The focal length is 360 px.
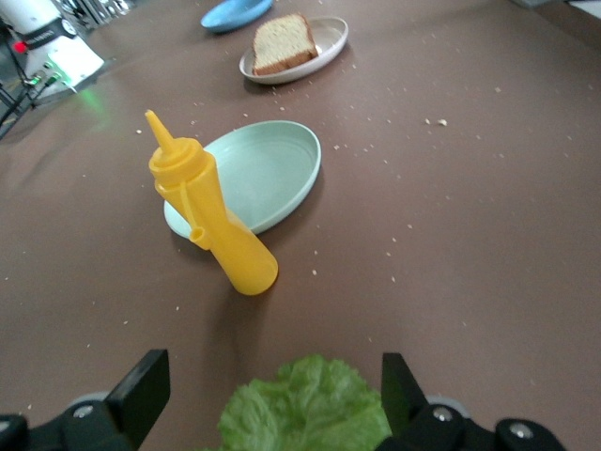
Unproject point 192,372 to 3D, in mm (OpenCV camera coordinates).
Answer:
(-94, 123, 305)

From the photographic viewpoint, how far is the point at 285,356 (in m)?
0.287

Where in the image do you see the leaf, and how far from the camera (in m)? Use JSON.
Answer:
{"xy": [311, 409], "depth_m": 0.246}

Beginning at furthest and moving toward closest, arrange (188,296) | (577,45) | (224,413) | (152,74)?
(152,74), (577,45), (188,296), (224,413)

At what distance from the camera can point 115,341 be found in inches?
13.97

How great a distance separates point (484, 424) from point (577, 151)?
0.254m

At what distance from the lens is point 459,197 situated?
332 millimetres

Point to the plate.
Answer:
[330,38]

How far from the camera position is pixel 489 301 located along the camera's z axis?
26.3cm

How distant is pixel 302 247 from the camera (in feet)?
1.160

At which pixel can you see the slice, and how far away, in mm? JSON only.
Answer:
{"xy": [284, 43], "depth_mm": 632}

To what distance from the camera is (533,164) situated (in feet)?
1.078

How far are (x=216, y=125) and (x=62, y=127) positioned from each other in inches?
19.01

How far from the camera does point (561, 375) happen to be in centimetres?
22.0

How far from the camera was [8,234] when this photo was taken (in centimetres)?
57.2

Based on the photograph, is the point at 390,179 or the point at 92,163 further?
the point at 92,163

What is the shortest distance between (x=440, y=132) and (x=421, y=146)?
29mm

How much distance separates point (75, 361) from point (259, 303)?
198 mm

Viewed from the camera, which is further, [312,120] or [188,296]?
[312,120]

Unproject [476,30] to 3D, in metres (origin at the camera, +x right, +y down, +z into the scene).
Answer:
(0.248, -0.281, 0.514)
